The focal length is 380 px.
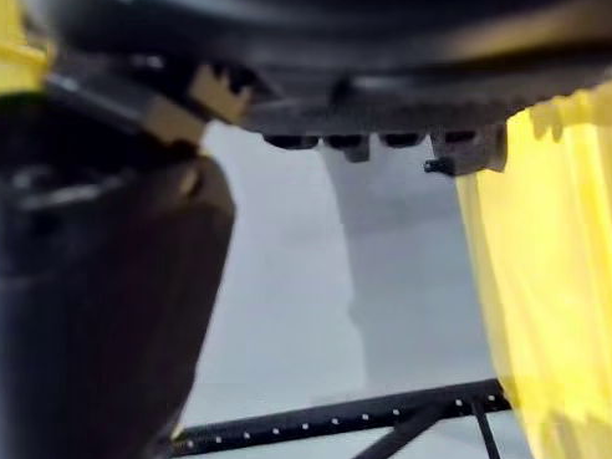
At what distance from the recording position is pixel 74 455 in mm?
53

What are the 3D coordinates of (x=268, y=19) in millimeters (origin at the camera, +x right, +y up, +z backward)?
(-5, 27, -49)

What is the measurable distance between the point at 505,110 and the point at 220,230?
0.06 metres

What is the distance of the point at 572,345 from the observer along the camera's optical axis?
16.1 cm

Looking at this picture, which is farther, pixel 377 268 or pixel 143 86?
pixel 377 268

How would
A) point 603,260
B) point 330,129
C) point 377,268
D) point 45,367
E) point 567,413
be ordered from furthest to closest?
point 377,268 → point 567,413 → point 603,260 → point 330,129 → point 45,367

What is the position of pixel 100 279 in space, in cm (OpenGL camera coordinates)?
(-2.5, -0.6, -4.9)

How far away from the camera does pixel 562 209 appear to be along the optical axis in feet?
0.48

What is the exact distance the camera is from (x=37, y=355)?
0.05 m

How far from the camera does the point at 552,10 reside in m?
0.05

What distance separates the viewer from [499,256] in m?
0.24

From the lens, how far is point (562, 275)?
15.6cm

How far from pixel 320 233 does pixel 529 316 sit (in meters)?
0.42

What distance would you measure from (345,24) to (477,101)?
0.089 feet

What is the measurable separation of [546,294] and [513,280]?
4.7 centimetres

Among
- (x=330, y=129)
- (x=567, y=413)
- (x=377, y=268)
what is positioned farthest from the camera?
(x=377, y=268)

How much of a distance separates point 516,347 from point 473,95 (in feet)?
0.77

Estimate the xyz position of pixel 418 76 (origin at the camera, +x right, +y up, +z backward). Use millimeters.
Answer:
(17, 23, -55)

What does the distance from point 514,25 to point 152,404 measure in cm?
7.8

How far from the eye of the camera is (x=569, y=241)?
14.4 cm

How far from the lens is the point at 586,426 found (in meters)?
0.17

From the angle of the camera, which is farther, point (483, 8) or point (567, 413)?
point (567, 413)

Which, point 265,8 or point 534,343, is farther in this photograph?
point 534,343
